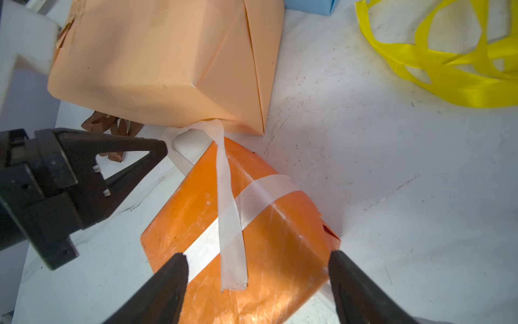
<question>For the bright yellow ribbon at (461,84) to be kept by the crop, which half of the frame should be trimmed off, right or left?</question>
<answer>left</answer>
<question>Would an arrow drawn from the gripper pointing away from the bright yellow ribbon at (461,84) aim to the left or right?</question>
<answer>left</answer>
